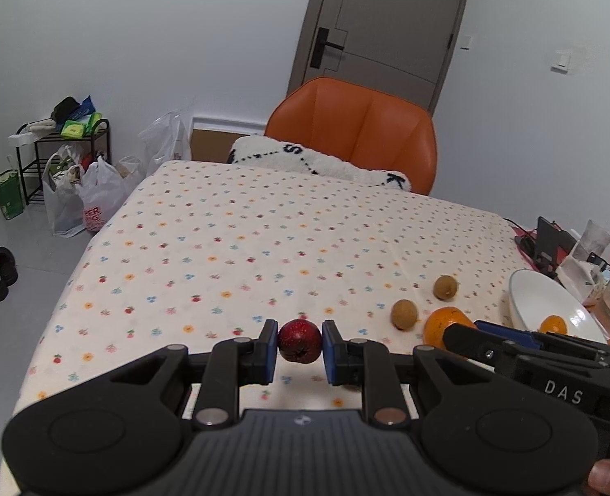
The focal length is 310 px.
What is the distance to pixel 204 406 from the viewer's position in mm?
63

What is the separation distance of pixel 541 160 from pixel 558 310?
92.1cm

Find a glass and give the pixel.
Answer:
[591, 248]

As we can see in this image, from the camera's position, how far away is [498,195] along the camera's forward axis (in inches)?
45.21

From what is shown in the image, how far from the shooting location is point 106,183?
1157mm

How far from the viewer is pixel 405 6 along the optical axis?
123.6 centimetres

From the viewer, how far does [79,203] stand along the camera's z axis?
3.902ft

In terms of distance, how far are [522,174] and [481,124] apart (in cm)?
39.1

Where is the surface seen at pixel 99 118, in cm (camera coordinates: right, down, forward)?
(-111.8, -71.5, 128.1)

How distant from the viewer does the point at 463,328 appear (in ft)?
0.539

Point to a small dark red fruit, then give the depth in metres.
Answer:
(299, 341), 0.137 metres

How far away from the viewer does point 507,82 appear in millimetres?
1037

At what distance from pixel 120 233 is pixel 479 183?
4.783 ft

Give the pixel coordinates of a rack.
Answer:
(28,167)

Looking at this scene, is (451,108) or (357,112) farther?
(451,108)

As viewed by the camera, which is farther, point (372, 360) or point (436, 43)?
point (436, 43)

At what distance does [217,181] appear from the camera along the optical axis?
0.423 m

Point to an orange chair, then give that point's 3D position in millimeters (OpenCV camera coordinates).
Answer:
(356, 133), at (147, -329, 826)

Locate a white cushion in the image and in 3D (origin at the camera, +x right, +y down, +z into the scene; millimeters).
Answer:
[317,162], at (32, -218, 757)

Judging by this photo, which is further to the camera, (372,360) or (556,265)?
(556,265)

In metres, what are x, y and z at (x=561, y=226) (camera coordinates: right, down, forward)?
(0.928, -0.086, 0.811)

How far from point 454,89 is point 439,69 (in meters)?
0.178

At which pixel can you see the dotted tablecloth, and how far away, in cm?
(264, 235), 33.5 cm
